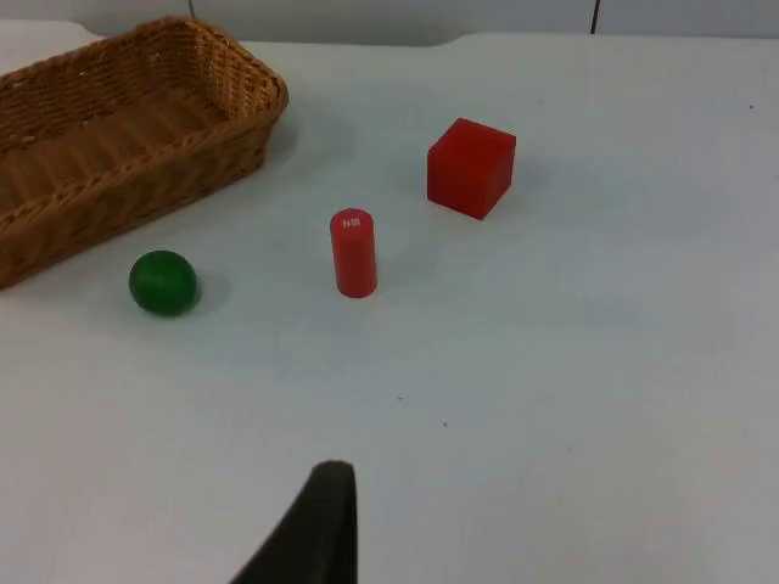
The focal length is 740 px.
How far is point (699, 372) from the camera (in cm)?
47.0
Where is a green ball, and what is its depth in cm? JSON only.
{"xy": [163, 280], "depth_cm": 49.2}
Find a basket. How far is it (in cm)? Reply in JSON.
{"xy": [128, 127], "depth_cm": 65.5}
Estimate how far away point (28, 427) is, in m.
0.463
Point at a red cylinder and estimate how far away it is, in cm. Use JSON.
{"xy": [349, 225], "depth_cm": 48.2}
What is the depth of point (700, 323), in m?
0.496
